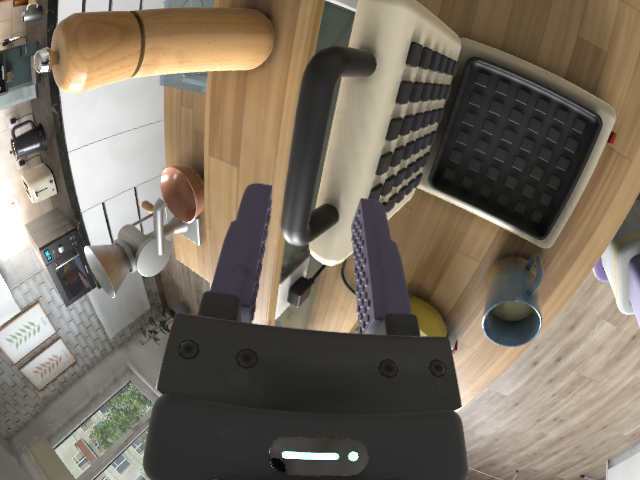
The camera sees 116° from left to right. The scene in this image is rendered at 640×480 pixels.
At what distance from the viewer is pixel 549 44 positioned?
0.263m

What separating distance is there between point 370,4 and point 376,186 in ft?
0.390

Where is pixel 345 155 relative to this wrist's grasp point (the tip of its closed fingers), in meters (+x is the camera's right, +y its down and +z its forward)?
(0.018, -0.037, 0.055)

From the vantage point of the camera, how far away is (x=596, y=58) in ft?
0.772

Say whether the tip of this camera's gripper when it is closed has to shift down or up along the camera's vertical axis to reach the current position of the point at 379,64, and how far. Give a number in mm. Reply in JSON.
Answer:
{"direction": "up", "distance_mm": 80}

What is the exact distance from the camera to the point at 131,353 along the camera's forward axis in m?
2.915

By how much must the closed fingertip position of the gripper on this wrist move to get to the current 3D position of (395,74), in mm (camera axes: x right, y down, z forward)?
(45, -79, 28)

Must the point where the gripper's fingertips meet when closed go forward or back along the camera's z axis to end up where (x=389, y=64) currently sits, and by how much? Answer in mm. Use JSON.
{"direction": "forward", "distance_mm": 21}

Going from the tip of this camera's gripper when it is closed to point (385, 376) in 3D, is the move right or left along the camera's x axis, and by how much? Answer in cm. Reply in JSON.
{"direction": "right", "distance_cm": 1.7}

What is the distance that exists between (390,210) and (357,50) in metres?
0.158

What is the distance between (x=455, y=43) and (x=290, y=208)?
21.9 centimetres

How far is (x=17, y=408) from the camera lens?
1719mm

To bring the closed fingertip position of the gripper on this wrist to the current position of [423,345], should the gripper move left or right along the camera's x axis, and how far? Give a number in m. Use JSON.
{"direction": "right", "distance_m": 0.028}

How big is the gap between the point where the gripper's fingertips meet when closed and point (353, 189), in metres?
0.074

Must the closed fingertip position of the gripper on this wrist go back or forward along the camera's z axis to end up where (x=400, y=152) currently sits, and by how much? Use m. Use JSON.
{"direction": "forward", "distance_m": 0.087}

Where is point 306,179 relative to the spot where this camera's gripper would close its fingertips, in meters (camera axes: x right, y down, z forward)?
(-0.004, -0.016, 0.022)

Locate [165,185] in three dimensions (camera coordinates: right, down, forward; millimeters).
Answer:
(-374, -132, 695)

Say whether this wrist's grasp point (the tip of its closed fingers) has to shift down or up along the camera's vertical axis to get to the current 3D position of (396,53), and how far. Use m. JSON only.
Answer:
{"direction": "up", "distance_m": 0.087}

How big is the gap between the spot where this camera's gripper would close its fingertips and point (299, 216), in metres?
0.036

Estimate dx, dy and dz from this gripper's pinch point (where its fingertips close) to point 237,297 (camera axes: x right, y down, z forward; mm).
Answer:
(-20, 29, -48)
